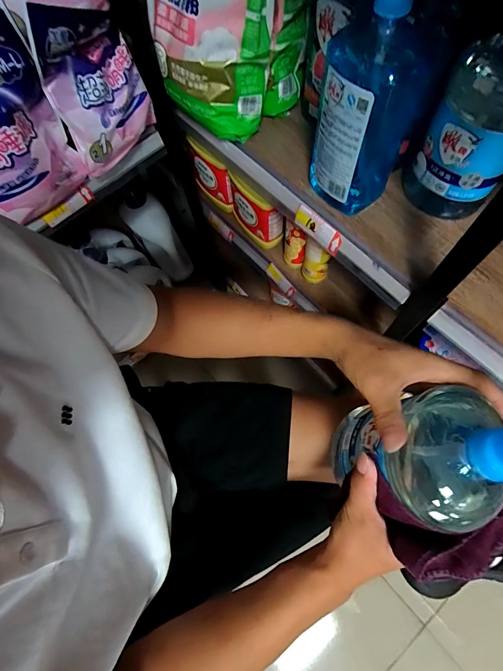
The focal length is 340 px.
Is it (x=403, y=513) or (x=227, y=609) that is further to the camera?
(x=227, y=609)

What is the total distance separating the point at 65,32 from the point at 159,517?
1.976 feet

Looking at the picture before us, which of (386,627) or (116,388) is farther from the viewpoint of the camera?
(386,627)

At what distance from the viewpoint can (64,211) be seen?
0.602 metres

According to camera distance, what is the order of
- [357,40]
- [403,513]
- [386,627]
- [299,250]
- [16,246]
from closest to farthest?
[16,246]
[403,513]
[357,40]
[299,250]
[386,627]

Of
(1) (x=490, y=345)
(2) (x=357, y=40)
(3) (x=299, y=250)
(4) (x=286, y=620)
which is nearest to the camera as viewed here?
(4) (x=286, y=620)

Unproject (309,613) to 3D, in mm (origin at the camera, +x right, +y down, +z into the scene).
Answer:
(56, 269, 325)

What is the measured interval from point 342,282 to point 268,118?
353mm

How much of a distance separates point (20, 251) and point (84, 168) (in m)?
0.433

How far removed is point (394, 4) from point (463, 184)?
8.79 inches

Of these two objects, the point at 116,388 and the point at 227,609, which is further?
the point at 227,609

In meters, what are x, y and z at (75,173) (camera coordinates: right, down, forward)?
(-0.287, -0.264, 0.549)

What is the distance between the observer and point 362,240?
0.515 m

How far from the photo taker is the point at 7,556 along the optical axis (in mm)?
202

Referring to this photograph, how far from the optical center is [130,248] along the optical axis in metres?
1.092

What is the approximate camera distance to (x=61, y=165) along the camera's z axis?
1.757 ft

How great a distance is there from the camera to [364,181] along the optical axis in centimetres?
46.2

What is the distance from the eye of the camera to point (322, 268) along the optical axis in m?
0.734

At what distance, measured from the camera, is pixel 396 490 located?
0.291m

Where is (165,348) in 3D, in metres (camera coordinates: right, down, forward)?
(-0.104, 0.016, 0.409)

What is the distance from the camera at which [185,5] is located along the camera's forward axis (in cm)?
45.9

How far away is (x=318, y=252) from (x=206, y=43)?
37.3cm

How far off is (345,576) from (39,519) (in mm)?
272
